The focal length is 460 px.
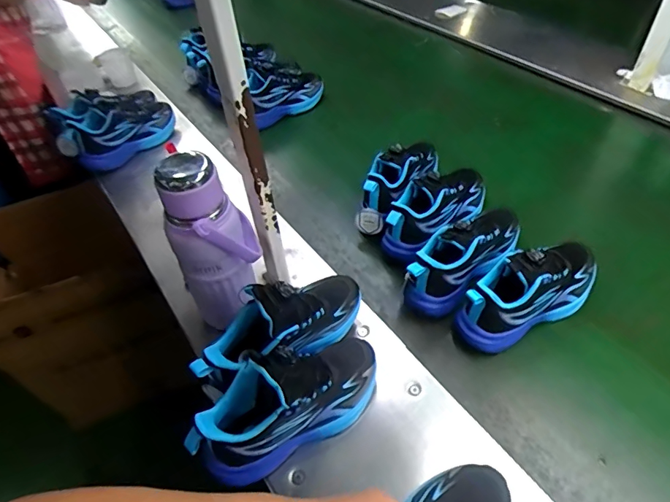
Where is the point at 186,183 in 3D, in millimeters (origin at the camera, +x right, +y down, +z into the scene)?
(-156, -71, 481)

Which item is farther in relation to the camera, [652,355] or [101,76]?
[101,76]

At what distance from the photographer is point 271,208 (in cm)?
57.0

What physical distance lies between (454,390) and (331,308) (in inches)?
7.62

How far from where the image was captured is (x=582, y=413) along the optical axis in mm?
565

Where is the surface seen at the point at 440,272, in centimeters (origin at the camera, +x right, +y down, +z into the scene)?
(14.6, 3.0, 63.3)

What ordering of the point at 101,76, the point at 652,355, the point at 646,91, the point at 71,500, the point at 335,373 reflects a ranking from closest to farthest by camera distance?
the point at 71,500
the point at 335,373
the point at 652,355
the point at 646,91
the point at 101,76

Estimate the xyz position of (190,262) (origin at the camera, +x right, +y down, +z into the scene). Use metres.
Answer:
(-0.178, 0.014, 0.564)

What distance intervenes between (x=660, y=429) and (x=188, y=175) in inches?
24.25

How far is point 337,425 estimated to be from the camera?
1.772 feet

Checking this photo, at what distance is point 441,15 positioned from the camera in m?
1.439

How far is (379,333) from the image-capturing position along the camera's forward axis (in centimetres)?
103.5

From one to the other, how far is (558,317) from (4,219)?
4.762 ft

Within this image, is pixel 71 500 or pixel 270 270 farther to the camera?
pixel 270 270

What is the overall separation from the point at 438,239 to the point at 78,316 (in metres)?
0.871

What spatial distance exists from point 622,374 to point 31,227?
4.941 ft

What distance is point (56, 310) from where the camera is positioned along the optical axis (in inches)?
41.28

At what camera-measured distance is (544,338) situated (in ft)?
2.092

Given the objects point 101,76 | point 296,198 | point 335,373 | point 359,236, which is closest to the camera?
point 335,373

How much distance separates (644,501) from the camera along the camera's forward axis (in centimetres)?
49.4

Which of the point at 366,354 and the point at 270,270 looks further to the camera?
the point at 270,270

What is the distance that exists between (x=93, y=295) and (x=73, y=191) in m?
0.395

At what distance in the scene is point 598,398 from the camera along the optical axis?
1.888 feet
